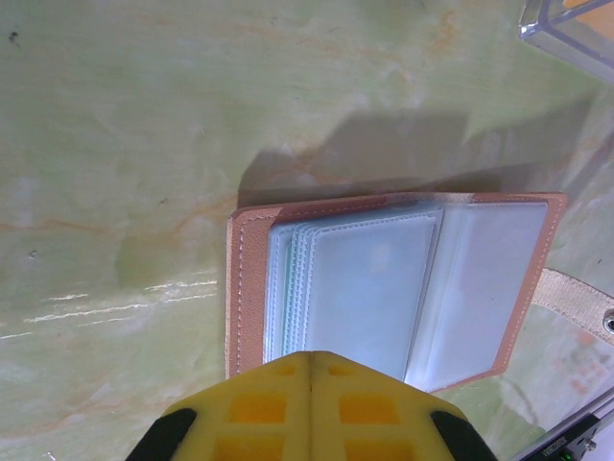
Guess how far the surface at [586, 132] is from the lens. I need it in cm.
I'd say 19.6 cm.
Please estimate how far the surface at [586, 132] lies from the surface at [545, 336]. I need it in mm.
About 154 mm.
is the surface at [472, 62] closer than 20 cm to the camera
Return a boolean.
true
